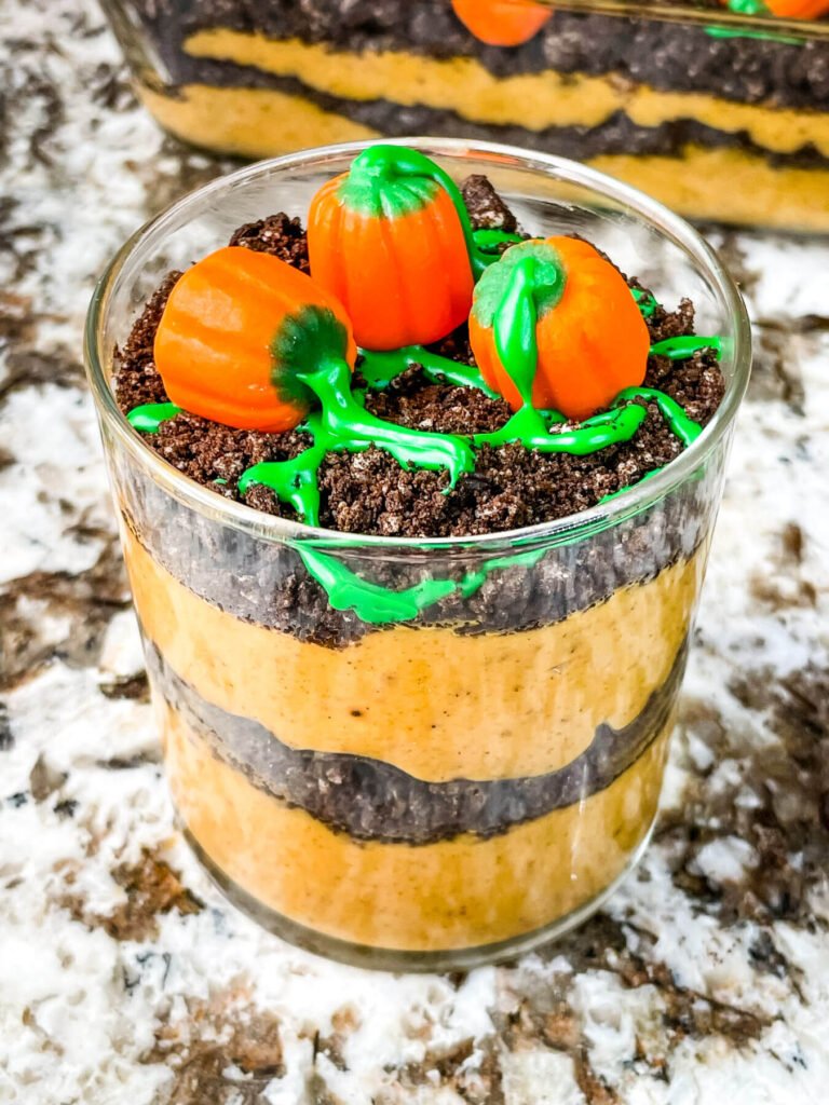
### Report the depth value at the glass dessert cup at (418, 649).
[a] 23.7 cm
[b] 14.8 cm
a

### How far does the camera sit from the spot at (256, 724)?
[a] 39.8 cm
[b] 62.2 cm
[c] 25.5 cm
[d] 97.2 cm
c

### Give an estimate of the distance between the glass dessert cup at (418, 649) and the candy pumpkin at (393, 247).
[a] 5.9 cm
[b] 2.8 cm
[c] 1.3 cm
[d] 0.6 cm
a

### How far into the scene is the candy pumpkin at (393, 247), counting from the camera?
[a] 26.3 cm
[b] 11.2 cm
[c] 17.2 cm
a

### distance from camera to the spot at (338, 720)?
[a] 24.6 cm
[b] 46.1 cm
a

